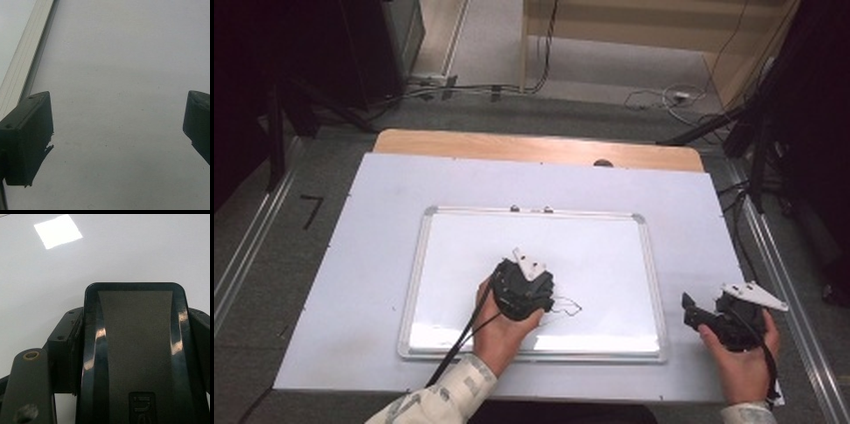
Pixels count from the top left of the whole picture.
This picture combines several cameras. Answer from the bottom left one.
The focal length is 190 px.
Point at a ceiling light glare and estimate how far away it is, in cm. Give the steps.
Pixel: (58, 230)
Opposite edges: (40, 237), (76, 225)
Size in the image = √((76 − 40)² + (237 − 225)²) = 38 px
True size ≈ 3.6 cm
Distance = focal length × true size ÷ size in the image = 190 × 3.6 ÷ 38 = 18.0 cm
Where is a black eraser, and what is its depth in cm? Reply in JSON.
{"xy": [138, 358], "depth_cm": 8.0}
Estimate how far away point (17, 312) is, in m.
0.14
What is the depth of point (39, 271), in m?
0.16
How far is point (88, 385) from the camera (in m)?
0.08
